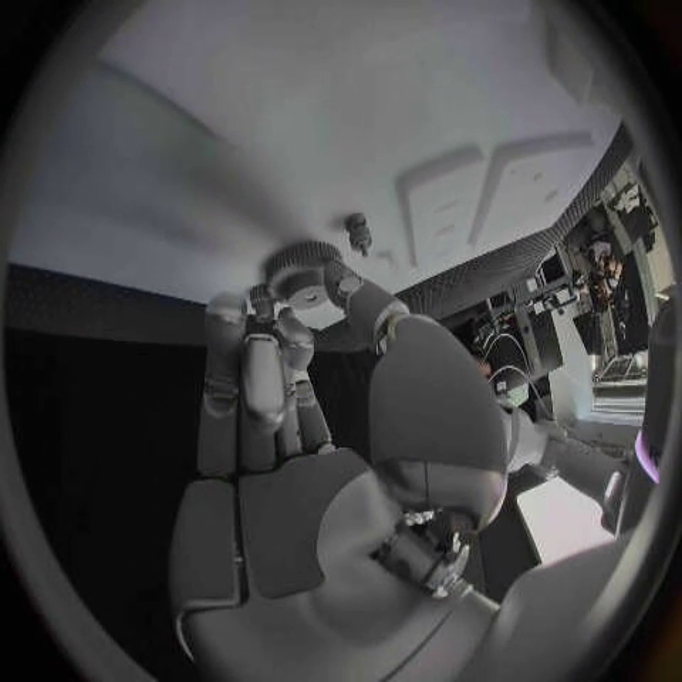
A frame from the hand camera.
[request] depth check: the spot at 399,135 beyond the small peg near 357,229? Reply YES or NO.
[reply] NO.
